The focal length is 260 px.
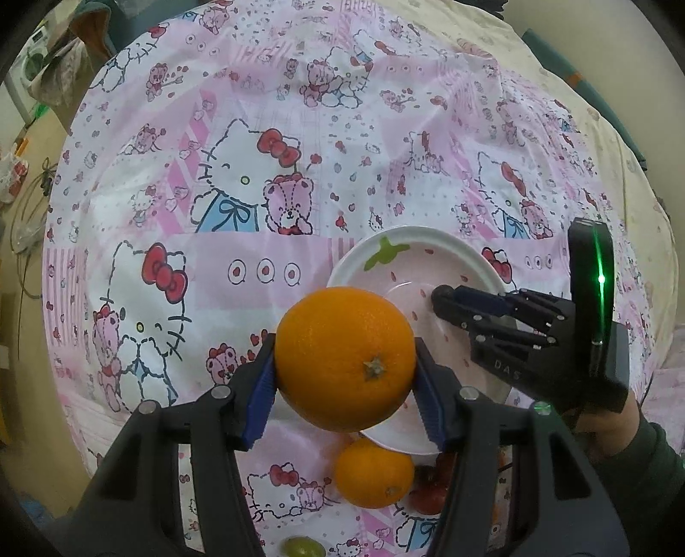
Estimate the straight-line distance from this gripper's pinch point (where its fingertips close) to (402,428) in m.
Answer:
0.11

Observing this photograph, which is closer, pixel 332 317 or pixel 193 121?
pixel 332 317

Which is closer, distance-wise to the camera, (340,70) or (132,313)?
(132,313)

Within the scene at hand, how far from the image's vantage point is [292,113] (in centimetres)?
25.5

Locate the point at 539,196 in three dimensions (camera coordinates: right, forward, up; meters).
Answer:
(0.299, 0.311, 0.119)

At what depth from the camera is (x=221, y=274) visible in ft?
0.60

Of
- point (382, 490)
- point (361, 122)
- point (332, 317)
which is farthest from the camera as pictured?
point (361, 122)

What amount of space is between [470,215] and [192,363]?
0.32 m

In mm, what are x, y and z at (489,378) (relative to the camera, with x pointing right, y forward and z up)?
(140, 213, -100)

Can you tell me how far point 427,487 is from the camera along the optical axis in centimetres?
17.0

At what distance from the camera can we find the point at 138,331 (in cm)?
15.2

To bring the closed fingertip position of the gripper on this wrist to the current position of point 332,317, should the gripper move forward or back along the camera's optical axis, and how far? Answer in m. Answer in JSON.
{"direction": "back", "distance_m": 0.037}

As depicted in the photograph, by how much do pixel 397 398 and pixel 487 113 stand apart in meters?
0.45

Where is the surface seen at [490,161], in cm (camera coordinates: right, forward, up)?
(21.2, 31.5, 16.4)

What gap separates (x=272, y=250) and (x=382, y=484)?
19.5 cm

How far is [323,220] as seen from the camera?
22.7cm

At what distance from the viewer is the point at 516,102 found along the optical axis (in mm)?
395

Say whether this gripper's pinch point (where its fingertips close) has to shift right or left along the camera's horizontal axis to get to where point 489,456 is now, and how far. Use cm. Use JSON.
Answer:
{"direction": "right", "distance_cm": 3.8}

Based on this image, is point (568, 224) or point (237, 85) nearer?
point (237, 85)

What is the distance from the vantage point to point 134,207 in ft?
0.55

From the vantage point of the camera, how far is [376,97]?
294 mm

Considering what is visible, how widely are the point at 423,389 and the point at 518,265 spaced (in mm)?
259

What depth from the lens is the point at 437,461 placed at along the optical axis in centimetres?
18.8

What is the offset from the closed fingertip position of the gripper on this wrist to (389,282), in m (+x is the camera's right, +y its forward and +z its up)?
(0.041, 0.104, 0.028)

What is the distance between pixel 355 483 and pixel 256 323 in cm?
13.8

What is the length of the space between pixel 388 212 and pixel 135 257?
0.23m

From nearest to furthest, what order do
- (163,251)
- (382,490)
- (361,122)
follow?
1. (382,490)
2. (163,251)
3. (361,122)
